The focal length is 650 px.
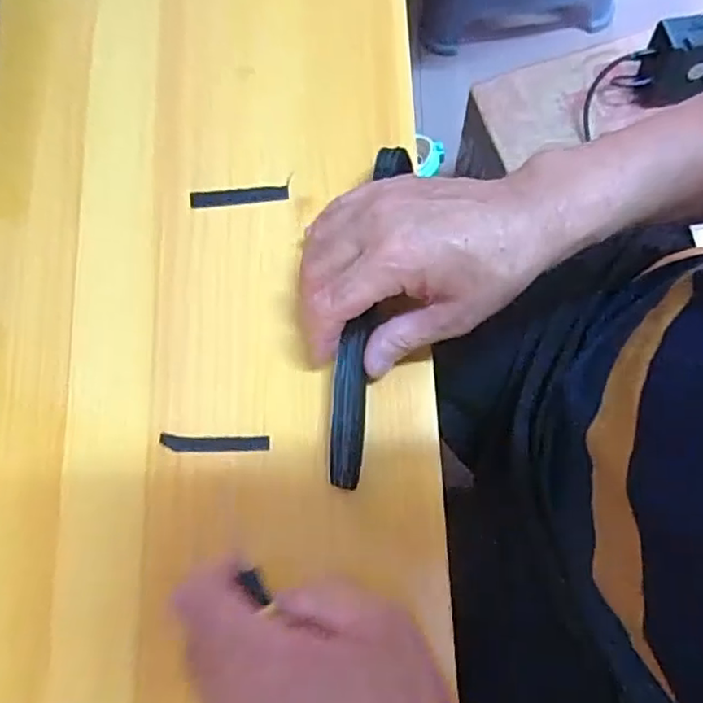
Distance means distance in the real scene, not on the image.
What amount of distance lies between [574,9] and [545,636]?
938 millimetres

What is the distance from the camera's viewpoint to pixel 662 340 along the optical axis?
32.6 centimetres

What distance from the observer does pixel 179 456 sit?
1.223ft

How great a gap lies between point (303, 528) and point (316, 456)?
0.04 metres

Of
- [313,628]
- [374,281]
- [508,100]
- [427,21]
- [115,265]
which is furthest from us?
[427,21]

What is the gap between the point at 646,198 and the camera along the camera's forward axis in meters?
0.32

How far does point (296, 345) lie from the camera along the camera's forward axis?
387mm

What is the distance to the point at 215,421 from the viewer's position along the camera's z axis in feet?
1.24

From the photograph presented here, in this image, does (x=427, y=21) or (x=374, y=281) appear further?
(x=427, y=21)

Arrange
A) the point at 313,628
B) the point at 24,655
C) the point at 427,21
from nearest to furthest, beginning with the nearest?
1. the point at 313,628
2. the point at 24,655
3. the point at 427,21

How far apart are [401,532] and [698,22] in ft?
2.01

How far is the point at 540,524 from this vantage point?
0.41 m

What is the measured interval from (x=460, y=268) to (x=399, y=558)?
0.16m

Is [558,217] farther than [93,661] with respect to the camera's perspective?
No

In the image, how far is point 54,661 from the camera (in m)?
0.35

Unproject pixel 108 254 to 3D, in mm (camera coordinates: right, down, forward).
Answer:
(-158, -63, 431)

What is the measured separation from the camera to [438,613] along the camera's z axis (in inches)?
13.45

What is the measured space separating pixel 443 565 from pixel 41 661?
0.723 feet

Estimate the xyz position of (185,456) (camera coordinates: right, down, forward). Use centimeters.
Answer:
(-9.4, 5.9, 37.3)

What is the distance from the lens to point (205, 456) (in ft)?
1.22

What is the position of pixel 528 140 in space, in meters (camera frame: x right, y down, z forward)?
(0.194, -0.232, 0.709)

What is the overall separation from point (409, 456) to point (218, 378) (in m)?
0.12

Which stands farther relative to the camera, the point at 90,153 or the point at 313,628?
the point at 90,153
